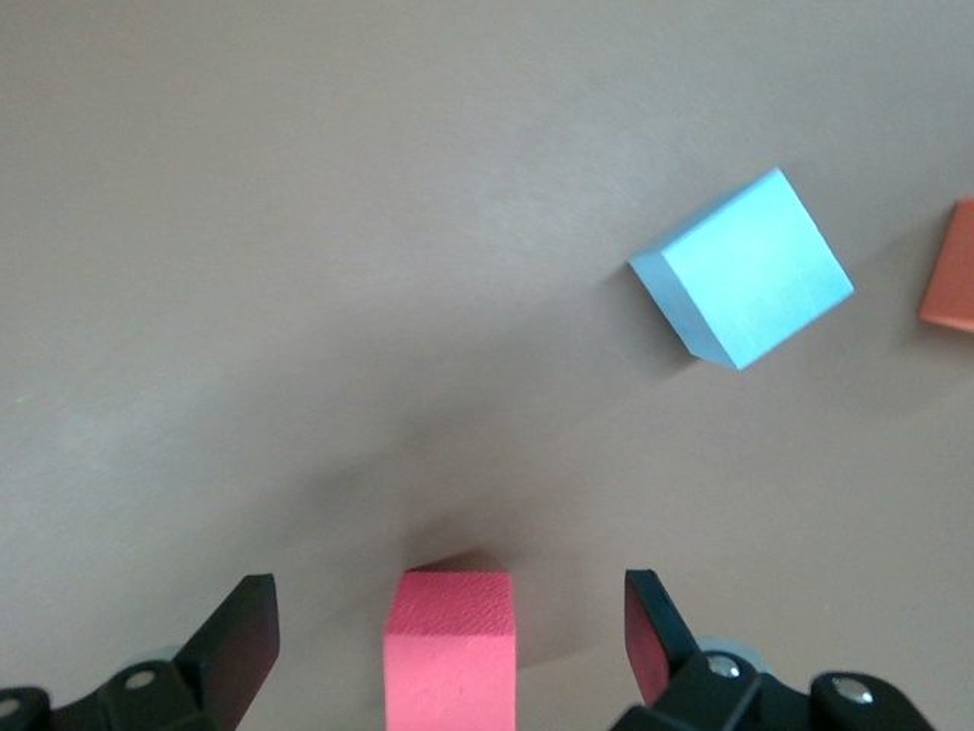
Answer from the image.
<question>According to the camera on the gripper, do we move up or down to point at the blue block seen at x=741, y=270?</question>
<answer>Up.</answer>
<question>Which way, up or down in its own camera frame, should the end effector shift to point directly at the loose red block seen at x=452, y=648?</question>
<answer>Down.</answer>
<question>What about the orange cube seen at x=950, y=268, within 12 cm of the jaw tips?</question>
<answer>No.</answer>
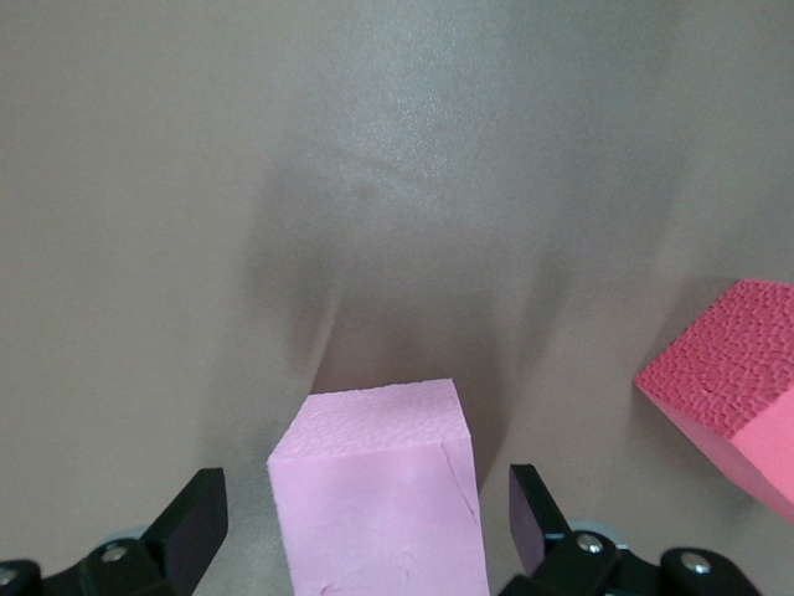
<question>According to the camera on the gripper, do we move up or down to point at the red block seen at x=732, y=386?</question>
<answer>Up.</answer>
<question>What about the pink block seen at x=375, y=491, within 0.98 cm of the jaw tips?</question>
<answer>No.</answer>
